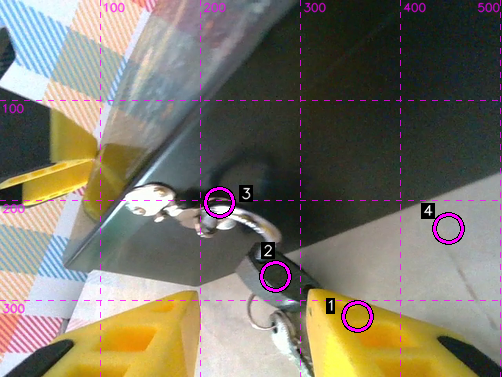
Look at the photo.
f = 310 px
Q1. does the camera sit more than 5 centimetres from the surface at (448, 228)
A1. yep

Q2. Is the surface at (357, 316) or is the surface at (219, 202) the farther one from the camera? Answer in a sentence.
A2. Between the surface at (357, 316) and the surface at (219, 202), the object deeper in the scene is the surface at (219, 202).

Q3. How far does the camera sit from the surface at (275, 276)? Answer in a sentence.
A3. Looking through the camera, the surface at (275, 276) is about 11.5 centimetres away.

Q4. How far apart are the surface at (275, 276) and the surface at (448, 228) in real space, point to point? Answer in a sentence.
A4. The vector from the surface at (275, 276) to the surface at (448, 228) has a length of 6.0 centimetres.

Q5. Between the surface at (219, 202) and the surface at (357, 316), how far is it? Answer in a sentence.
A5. Going straight from the surface at (357, 316) to the surface at (219, 202) covers 5.1 centimetres.

